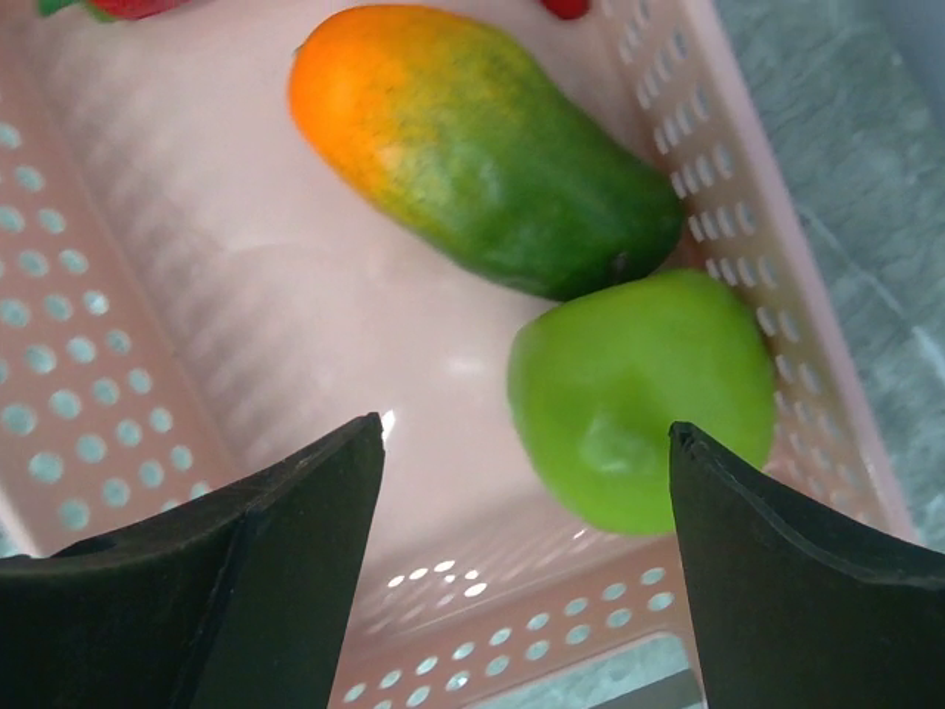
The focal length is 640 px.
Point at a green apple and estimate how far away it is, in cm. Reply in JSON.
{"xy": [641, 358], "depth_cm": 16.1}
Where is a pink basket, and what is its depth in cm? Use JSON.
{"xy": [176, 306], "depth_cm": 23.4}
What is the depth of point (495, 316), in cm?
23.2
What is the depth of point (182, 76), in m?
0.221
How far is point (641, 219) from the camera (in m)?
0.187
